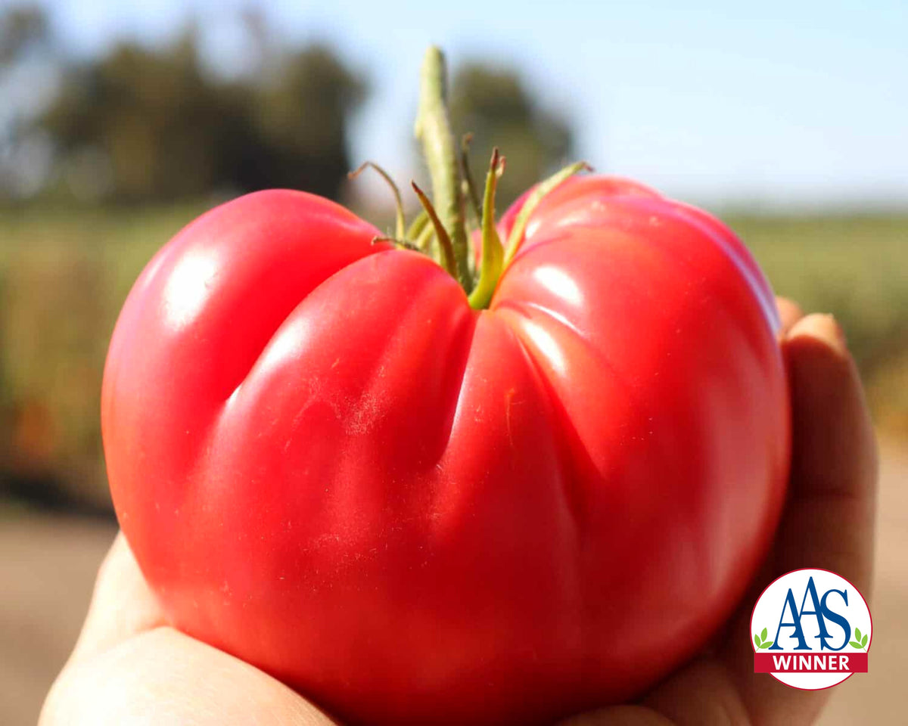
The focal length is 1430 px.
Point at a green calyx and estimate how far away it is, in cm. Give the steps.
Position in the image: (458, 197)
Endpoints: (428, 48), (489, 304)
Size in the image = √((489 - 428)² + (304 - 48)²) = 263 px
Actual size ≈ 4.5 cm
Depth = focal length × actual size / size in the image = 1430 × 4.5 / 263 = 24.5 cm
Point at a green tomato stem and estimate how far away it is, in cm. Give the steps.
Position in the image: (442, 162)
Endpoints: (426, 51), (467, 292)
Size in the image = √((467 - 426)² + (292 - 51)²) = 244 px
Actual size ≈ 4.3 cm
Depth = focal length × actual size / size in the image = 1430 × 4.3 / 244 = 25.2 cm
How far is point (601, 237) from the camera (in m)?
0.230
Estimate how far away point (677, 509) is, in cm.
21.8
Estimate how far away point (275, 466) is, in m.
0.214
